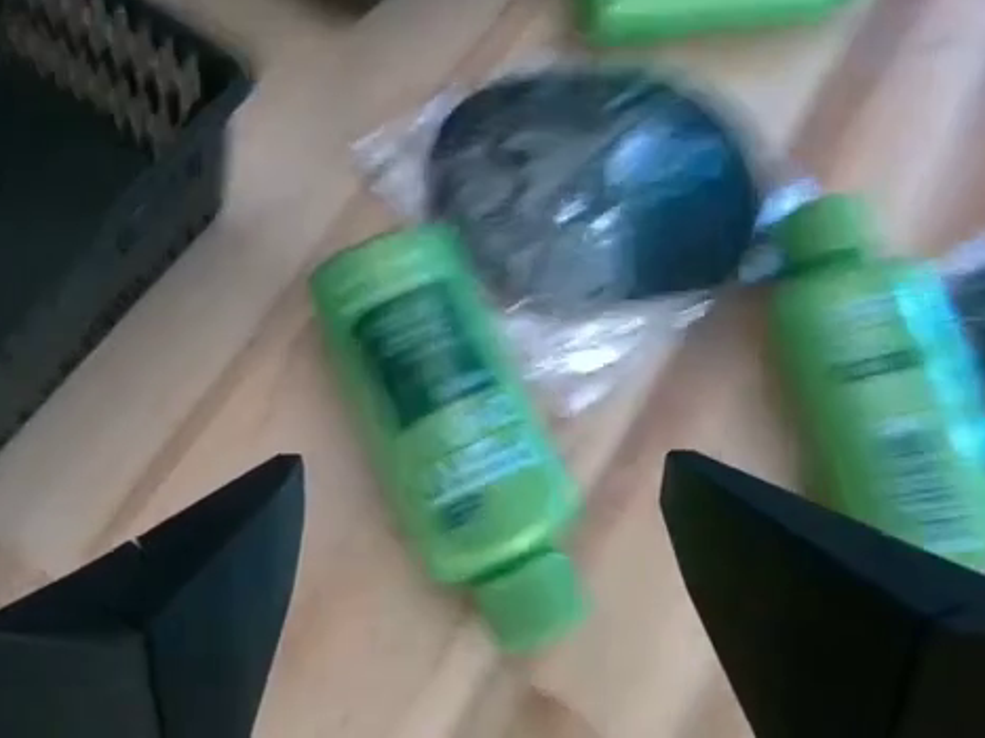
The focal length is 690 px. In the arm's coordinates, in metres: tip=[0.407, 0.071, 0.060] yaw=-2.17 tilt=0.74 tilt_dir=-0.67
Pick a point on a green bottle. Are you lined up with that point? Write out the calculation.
Green bottle: pixel (439, 420)
Spot straight below the gripper: (466, 515)
Error right in the picture ≈ -0.006 m
Error up in the picture ≈ 0.021 m
Picture right, in the arm's axes = (cos(yaw), sin(yaw)) = (cos(-2.17), sin(-2.17)) = (-0.564, -0.826)
Picture up, in the arm's axes = (-sin(yaw), cos(yaw)) = (0.826, -0.564)
Move = error right · picture right + error up · picture up = -0.006 · (-0.564, -0.826) + 0.021 · (0.826, -0.564) = (0.021, -0.007) m
Target = tip + move = (0.407, 0.071) + (0.021, -0.007) = (0.428, 0.064) m
Length of the move = √(0.021² + (-0.007)²) = 0.022 m
Lined up (within 0.02 m)? 0.022 ≥ 0.02, so no
